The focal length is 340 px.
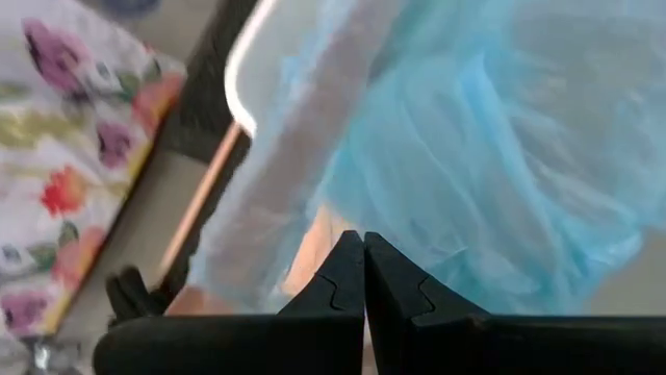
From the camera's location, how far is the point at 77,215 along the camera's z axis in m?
1.165

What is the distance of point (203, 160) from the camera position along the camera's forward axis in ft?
2.536

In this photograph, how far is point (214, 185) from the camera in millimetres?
463

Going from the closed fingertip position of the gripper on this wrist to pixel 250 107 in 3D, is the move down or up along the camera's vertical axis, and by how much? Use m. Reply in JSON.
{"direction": "up", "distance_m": 0.057}

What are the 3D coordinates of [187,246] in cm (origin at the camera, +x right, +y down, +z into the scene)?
(-20.0, 7.5, 45.5)

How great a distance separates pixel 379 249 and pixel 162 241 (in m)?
1.503

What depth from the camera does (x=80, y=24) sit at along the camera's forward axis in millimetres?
889

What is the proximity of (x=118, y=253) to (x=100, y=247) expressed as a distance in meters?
0.114

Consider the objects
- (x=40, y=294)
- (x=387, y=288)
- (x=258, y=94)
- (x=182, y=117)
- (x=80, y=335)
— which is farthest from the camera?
(x=80, y=335)

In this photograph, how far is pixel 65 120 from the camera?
98.2 centimetres

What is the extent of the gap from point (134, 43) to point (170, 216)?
26.52 inches

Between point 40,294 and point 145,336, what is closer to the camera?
point 145,336

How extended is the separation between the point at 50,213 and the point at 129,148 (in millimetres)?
318

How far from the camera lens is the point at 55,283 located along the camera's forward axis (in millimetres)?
1192

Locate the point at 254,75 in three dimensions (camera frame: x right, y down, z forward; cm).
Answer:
(-3.7, -5.2, 15.3)

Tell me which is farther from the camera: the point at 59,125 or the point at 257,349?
the point at 59,125

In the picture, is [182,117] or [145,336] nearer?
[145,336]

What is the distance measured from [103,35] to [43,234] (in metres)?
0.667

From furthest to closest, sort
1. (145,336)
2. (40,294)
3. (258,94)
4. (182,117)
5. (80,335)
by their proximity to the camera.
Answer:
(80,335) > (40,294) > (182,117) > (258,94) > (145,336)

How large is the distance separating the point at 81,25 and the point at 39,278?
84.4 centimetres

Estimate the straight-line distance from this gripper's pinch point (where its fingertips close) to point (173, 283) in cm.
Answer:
41.9

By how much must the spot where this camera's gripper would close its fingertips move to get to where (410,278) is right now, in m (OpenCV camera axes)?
(0.006, 0.000, -0.037)

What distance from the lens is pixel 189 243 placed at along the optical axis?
455 millimetres

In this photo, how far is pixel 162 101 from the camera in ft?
4.116

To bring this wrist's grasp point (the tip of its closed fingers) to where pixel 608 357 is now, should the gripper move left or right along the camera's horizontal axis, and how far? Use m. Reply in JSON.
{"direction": "right", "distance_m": 0.020}

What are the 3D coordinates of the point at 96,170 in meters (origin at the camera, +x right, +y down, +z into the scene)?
(-0.823, -0.071, 1.148)

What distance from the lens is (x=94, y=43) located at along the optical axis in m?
0.949
